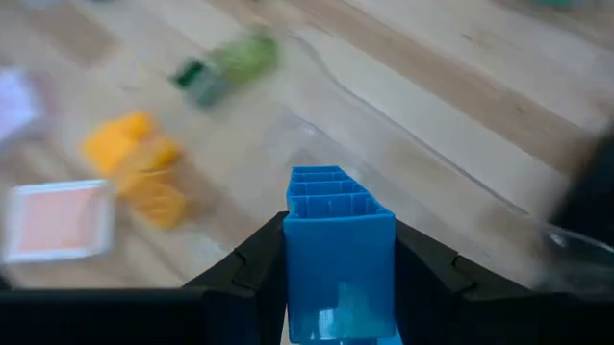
Compute the norm of the vector from the blue brick at 342,258 to the spot at 154,225.
[A] 24.5 centimeters
[B] 63.7 centimeters
[C] 39.5 centimeters
Answer: [A] 24.5 centimeters
How far is the blue brick at 342,258 from me, looking through this camera?
[A] 5.4 centimeters
[B] 8.7 centimeters
Answer: [B] 8.7 centimeters
Estimate the distance from the camera to the spot at 154,225.
[A] 14.9 centimeters
[B] 28.1 centimeters
Answer: [B] 28.1 centimeters
Estimate the distance from the camera to the spot at 376,263.
[A] 8.7 centimeters
[B] 16.7 centimeters
Answer: [A] 8.7 centimeters
